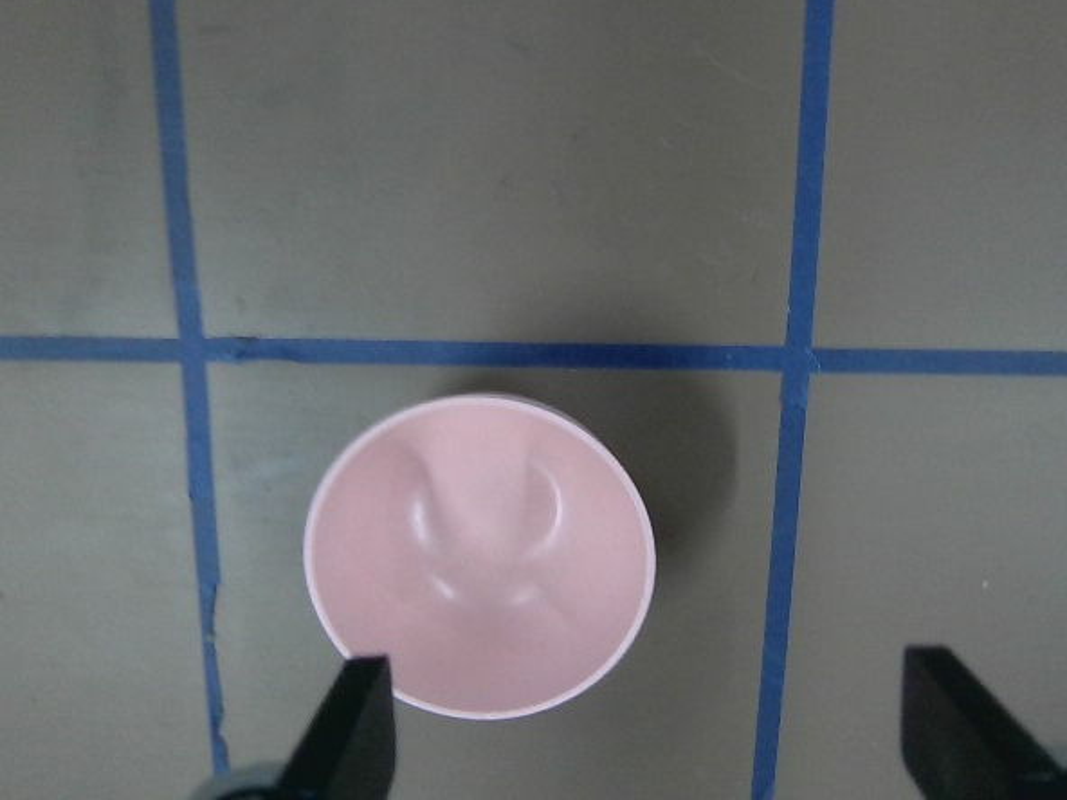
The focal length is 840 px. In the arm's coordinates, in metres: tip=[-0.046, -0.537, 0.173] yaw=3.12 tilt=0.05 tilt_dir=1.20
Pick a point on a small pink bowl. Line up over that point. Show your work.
Small pink bowl: pixel (478, 534)
Where the gripper would land: (625, 484)
Error right in the picture ≈ -0.058 m
Error up in the picture ≈ -0.033 m
Picture right, in the arm's axes = (cos(yaw), sin(yaw)) = (cos(3.12), sin(3.12)) = (-1.000, 0.022)
Picture up, in the arm's axes = (-sin(yaw), cos(yaw)) = (-0.022, -1.000)
Move = error right × picture right + error up × picture up = -0.058 × (-1.000, 0.022) + (-0.033) × (-0.022, -1.000) = (0.059, 0.032) m
Goal = tip + move = (-0.046, -0.537) + (0.059, 0.032) = (0.013, -0.505) m
Distance to move = √(0.059² + 0.032²) = 0.067 m
Lined up already (within 0.02 m)? 0.067 ≥ 0.02, so no
